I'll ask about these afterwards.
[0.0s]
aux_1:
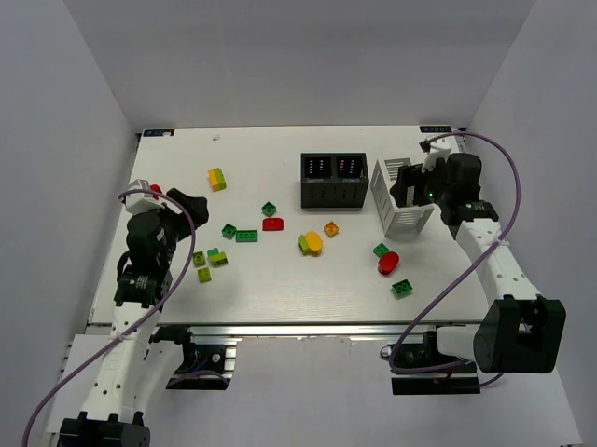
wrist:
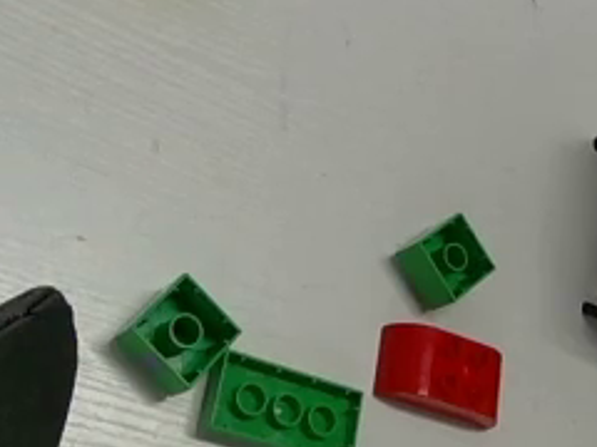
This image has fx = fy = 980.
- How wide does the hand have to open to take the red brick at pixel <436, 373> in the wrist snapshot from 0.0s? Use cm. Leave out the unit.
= 3.5
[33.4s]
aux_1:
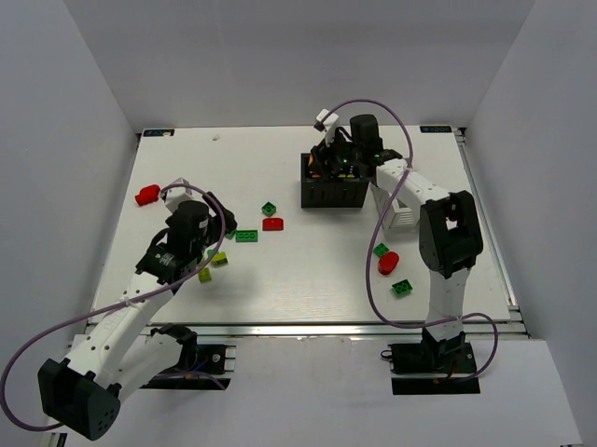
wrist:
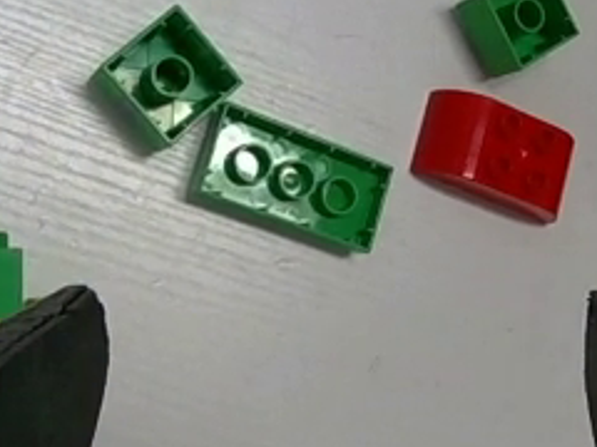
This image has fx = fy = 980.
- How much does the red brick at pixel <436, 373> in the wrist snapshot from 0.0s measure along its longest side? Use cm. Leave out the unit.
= 5.7
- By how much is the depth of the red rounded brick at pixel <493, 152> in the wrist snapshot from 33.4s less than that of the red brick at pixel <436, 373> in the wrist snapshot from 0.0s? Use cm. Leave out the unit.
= 7.0
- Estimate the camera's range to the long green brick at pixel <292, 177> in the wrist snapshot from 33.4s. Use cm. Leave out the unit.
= 33.0
